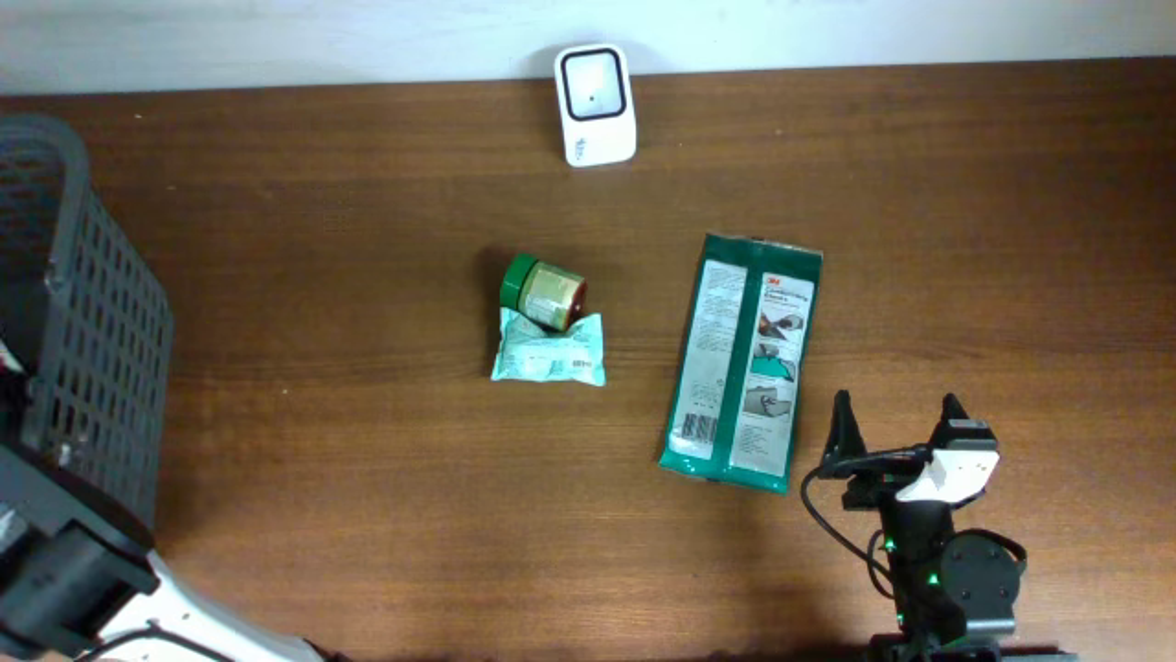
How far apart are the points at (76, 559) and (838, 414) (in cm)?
59.7
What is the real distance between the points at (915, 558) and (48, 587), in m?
0.618
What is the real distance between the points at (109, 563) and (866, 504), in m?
0.582
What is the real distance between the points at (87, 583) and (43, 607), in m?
0.025
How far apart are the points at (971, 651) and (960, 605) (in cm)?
10.7
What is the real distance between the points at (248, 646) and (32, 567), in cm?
16.7
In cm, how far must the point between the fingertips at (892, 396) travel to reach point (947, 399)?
4.9
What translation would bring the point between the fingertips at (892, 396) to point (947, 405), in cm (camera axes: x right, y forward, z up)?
4.8, -0.5, -0.8
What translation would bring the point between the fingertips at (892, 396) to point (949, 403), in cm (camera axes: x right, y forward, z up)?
4.9, -0.9, -0.6
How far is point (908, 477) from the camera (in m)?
0.698
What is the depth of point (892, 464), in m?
0.702
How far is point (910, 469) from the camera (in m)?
0.701
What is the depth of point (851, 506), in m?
0.742
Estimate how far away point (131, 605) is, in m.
0.529
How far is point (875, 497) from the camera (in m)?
0.718
